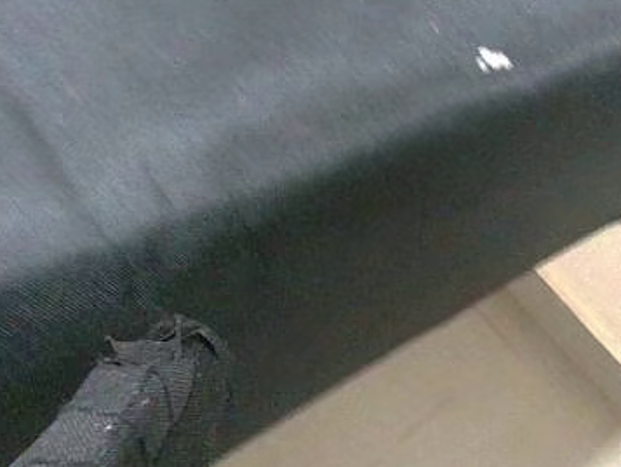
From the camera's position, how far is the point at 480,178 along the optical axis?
0.183m

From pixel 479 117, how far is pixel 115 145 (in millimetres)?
84

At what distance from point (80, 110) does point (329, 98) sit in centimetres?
4.9

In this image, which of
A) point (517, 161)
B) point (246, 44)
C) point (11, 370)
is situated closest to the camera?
point (11, 370)

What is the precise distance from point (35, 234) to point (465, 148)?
98 mm

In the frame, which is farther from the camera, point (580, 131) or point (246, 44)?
point (580, 131)

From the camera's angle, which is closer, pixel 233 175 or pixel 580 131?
pixel 233 175

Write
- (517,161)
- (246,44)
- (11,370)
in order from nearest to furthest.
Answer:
(11,370) → (246,44) → (517,161)

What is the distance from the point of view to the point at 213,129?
0.137 meters

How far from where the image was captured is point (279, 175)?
0.138 metres

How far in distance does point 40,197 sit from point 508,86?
0.110 m

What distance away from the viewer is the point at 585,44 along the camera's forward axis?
0.616ft

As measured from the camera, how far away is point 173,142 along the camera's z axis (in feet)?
0.435

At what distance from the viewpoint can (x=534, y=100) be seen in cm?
17.7

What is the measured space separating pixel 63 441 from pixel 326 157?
0.086 m

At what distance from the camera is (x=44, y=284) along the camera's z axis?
0.117 meters

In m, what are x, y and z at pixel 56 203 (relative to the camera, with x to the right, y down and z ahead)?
(-0.041, -0.005, 0.120)

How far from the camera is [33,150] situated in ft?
0.407

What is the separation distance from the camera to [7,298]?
4.50 inches

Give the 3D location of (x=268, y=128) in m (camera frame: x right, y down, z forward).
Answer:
(-0.008, -0.020, 0.141)

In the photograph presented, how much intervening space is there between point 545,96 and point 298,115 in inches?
2.82

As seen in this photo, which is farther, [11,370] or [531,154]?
[531,154]

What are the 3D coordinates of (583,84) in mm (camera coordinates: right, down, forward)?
(74, -40, 186)
